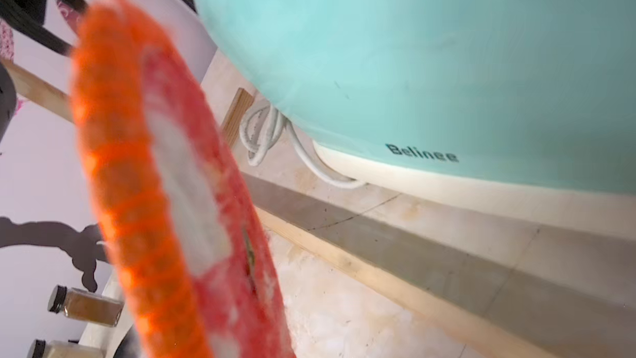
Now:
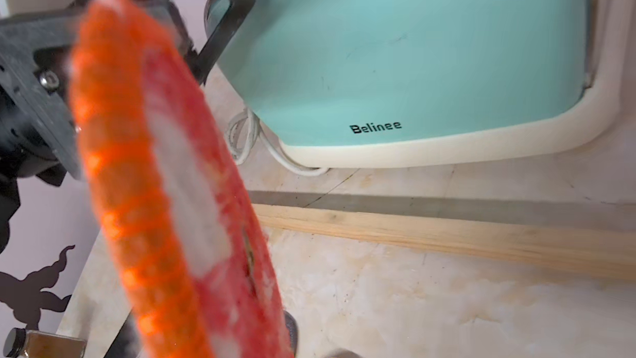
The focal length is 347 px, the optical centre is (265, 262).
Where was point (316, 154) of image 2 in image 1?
[349, 163]
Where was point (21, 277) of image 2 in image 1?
[79, 229]
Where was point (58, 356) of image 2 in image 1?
[96, 316]
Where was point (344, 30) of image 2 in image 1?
[357, 21]
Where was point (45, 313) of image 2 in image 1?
[99, 264]
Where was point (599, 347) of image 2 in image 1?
out of view
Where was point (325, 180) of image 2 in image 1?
[362, 196]
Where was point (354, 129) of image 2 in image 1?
[391, 149]
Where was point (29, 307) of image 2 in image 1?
[85, 256]
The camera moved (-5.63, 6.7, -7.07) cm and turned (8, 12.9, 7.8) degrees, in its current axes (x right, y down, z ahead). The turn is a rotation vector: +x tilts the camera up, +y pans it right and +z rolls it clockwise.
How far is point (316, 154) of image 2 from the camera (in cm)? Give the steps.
In image 1: (349, 163)
Lens distortion: small, but non-square pixels can throw off triangulation
Depth ~ 35.6 cm
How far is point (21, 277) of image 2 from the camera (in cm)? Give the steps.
In image 1: (79, 229)
Lens distortion: small
With the camera's turn undone = (79, 229) rotated by (-8, -12.9, -7.8) degrees = (-38, 312)
Shift in x = -38 - 21 = -59 px
Pixels from centre = -38 - 265 = -303 px
Depth = (focal length * move right - pixels from centre * move ahead) / shift = (347 * (-5.63) - (-303) * (-7.07)) / (-59) = (-1953.61 - 2142.21) / (-59) = -4095.82 / (-59) = 69.4 cm
